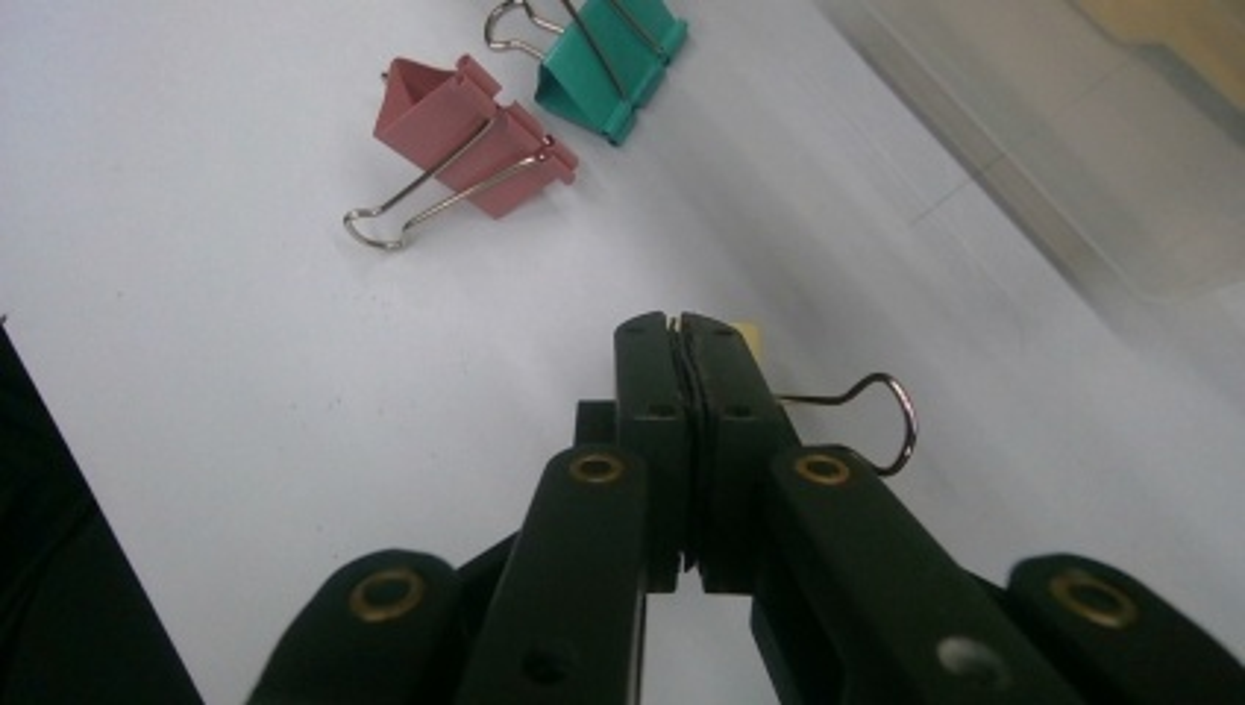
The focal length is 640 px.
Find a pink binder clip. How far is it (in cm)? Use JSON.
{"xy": [474, 139], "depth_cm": 14.2}
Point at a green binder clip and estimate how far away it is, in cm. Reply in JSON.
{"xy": [615, 45], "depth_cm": 16.8}
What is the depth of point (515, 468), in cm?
15.7
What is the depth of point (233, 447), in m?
0.159
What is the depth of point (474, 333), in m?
0.165
